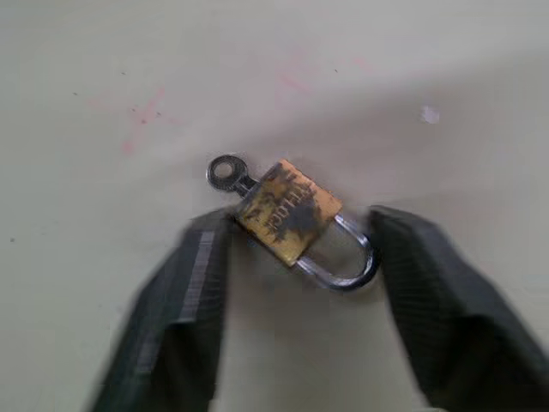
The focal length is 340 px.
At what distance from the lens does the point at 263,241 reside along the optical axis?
95mm

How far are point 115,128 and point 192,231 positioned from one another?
0.200ft

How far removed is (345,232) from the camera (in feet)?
0.32

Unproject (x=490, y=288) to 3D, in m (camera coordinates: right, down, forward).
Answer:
(0.042, 0.016, 0.064)

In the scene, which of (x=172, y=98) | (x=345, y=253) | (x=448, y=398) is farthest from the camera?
(x=172, y=98)

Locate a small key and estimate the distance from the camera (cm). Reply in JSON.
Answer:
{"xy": [228, 171], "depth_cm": 11.0}

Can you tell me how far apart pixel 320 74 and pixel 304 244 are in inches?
2.44

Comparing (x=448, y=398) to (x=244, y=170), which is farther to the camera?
(x=244, y=170)

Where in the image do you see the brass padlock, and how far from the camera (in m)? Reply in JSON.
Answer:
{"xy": [286, 210], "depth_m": 0.097}

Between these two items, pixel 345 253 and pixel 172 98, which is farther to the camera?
pixel 172 98

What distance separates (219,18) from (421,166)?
0.292 feet

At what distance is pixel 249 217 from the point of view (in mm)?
97

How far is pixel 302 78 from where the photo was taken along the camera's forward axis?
0.12 metres

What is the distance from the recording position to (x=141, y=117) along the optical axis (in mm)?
117

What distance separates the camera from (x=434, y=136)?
4.32 inches

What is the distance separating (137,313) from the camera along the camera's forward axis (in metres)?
0.06

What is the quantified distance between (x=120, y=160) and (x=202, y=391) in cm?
7.8

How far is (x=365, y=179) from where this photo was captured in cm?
10.6

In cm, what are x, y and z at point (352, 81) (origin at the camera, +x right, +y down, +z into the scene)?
(2.9, -4.3, 11.6)
